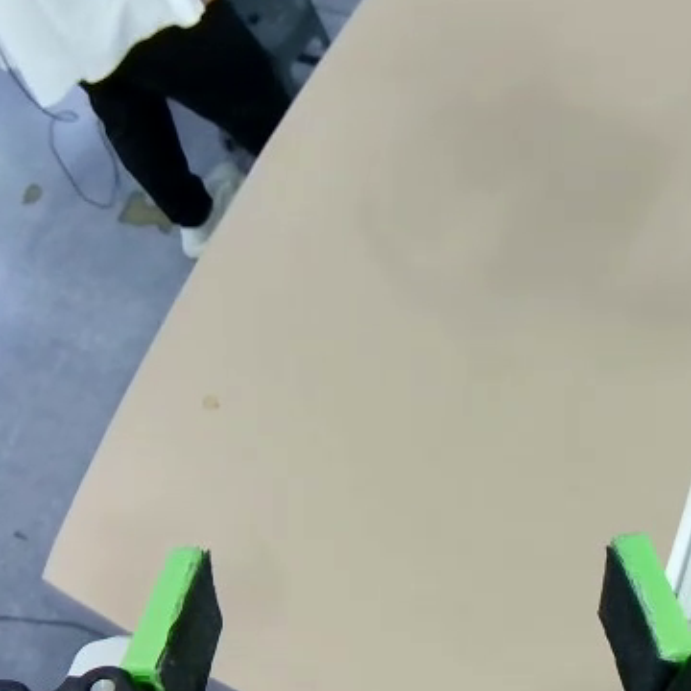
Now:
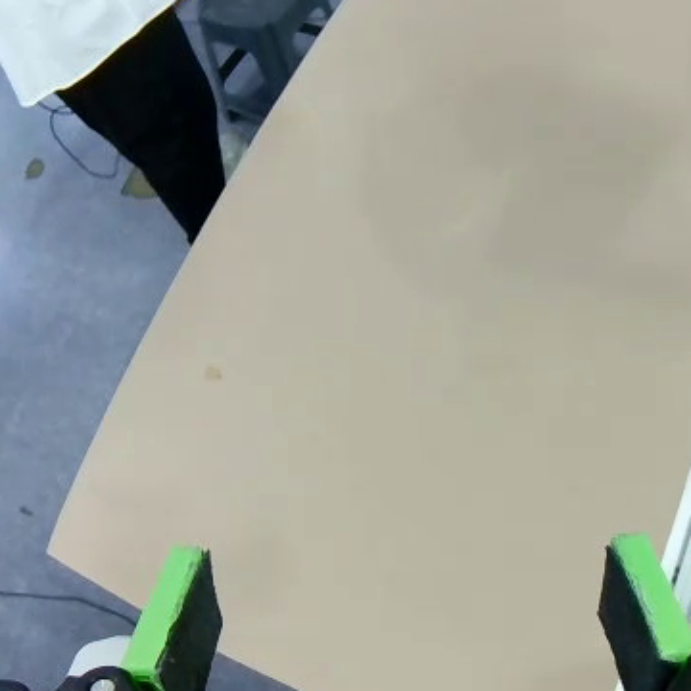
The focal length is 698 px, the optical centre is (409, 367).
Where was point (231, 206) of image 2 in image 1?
[232, 229]
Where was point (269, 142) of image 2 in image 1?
[270, 167]
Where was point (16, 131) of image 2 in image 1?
[14, 156]
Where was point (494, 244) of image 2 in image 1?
[491, 274]
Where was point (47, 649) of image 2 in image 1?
[40, 674]
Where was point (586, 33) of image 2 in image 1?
[583, 63]
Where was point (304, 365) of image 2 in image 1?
[302, 393]
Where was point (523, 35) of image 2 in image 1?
[520, 65]
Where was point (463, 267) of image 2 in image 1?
[461, 297]
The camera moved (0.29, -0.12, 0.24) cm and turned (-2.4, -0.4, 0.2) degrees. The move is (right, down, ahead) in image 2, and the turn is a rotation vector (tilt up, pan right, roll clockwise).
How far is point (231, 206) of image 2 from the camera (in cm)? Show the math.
In image 1: (232, 229)
Lens distortion: too large to triangulate
Depth ≈ 79.9 cm
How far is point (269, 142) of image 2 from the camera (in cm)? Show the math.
In image 1: (270, 167)
Lens distortion: too large to triangulate
Depth ≈ 82.6 cm
